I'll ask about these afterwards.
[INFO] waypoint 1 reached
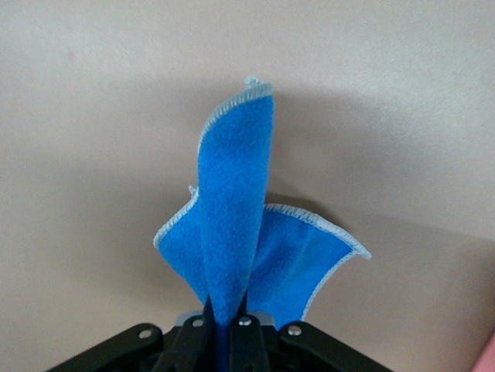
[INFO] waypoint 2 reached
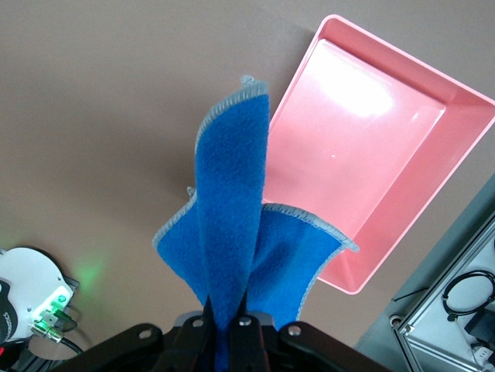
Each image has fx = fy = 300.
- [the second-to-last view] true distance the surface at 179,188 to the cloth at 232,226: 16.5 cm.
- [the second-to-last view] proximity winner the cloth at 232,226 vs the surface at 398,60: The cloth at 232,226.
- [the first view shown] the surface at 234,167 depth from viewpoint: 13.7 cm.
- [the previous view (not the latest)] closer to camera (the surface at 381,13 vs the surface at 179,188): The surface at 381,13.
